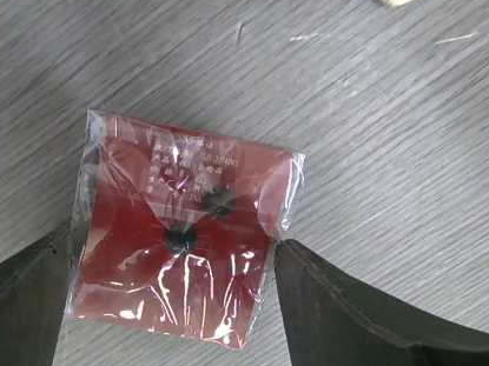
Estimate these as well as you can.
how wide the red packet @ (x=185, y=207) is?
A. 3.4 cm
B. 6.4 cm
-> B.
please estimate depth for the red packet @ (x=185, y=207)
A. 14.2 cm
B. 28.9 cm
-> A.
